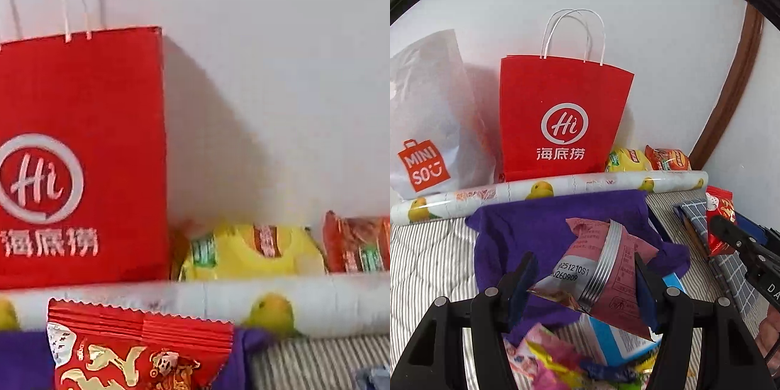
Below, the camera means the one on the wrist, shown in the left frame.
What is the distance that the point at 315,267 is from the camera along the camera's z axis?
0.459 metres

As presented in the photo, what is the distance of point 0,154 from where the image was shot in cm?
34.5

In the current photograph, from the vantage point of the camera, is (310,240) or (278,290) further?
(310,240)

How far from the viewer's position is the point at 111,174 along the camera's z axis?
36.6 centimetres

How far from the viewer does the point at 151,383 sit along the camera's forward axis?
10.1 centimetres

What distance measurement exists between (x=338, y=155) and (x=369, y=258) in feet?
0.410

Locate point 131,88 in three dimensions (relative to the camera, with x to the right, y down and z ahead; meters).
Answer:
(-0.047, -0.086, 0.338)

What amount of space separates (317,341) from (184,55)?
31.7 centimetres

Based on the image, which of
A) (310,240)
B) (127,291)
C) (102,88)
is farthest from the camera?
(310,240)

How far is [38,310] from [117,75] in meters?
0.210

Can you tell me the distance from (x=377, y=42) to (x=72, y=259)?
408 millimetres

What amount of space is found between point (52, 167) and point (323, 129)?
305 millimetres

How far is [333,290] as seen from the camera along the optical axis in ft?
1.267

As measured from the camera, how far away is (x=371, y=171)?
0.520 metres

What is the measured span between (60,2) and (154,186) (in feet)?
0.707

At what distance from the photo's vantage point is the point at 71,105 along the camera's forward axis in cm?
33.6

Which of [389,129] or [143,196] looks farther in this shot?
[389,129]

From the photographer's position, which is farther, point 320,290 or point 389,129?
point 389,129

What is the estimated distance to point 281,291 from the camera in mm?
380

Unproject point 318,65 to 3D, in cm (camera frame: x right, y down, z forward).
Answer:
(13.8, -14.7, 45.8)

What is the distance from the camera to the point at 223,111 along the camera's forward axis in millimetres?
473

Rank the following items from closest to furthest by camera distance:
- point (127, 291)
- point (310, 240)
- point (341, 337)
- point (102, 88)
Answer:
point (102, 88)
point (127, 291)
point (341, 337)
point (310, 240)

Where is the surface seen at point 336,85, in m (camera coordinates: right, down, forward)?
(0.161, -0.129, 0.470)
